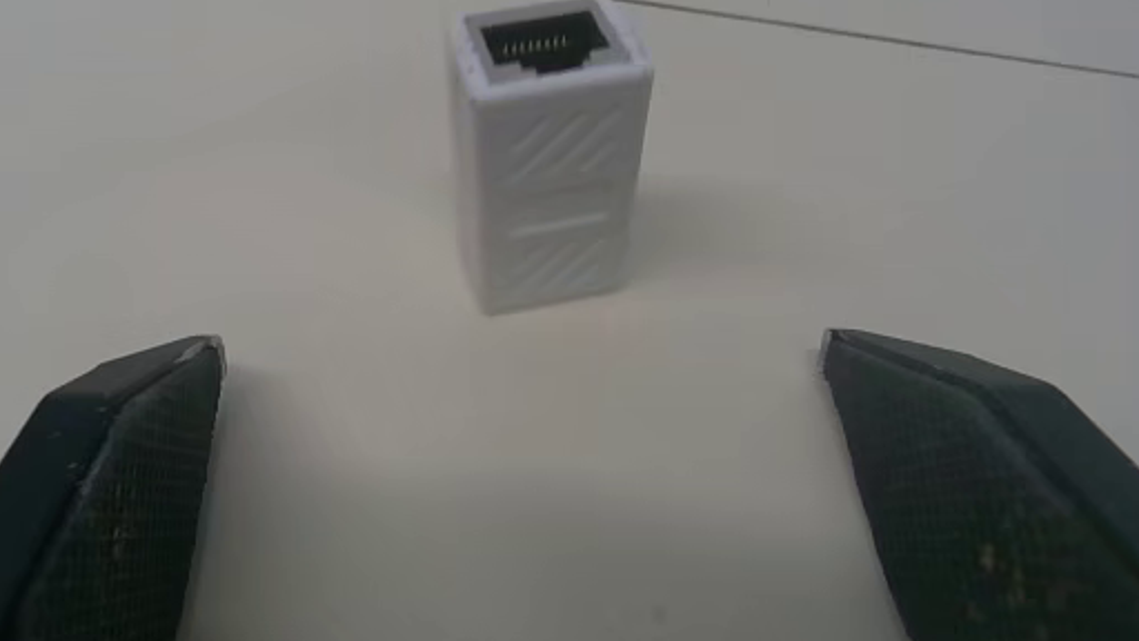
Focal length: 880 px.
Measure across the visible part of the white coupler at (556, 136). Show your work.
Real span: about 3.8 cm
Edges: (549, 2), (566, 302)
Apparent span = sqrt((566 - 549)^2 + (302 - 2)^2) = 300 px
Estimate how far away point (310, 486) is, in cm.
9.9
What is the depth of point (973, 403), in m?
0.07
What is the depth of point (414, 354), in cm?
11.0
